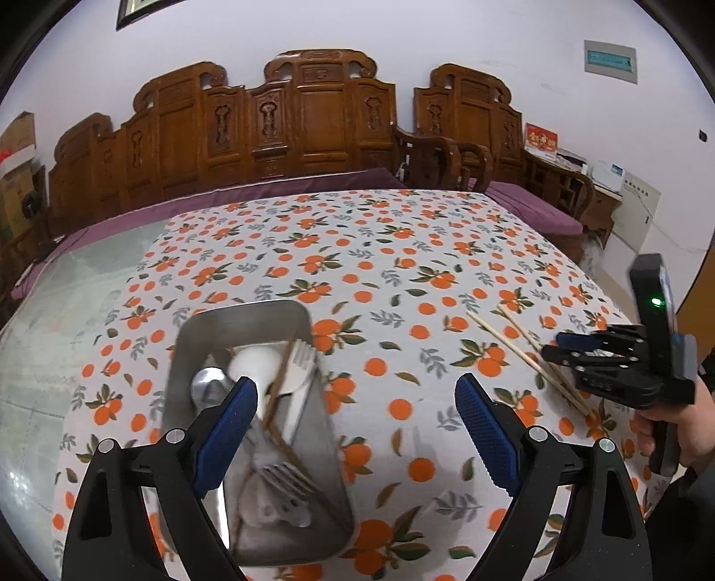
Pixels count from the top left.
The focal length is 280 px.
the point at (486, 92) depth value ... 104.7 centimeters
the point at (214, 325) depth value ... 23.7 centimeters
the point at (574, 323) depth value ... 30.3 centimeters
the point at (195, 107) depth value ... 86.5 centimeters
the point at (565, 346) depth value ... 22.9 centimeters
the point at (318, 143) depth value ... 108.7 centimeters
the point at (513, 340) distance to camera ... 28.1 centimeters
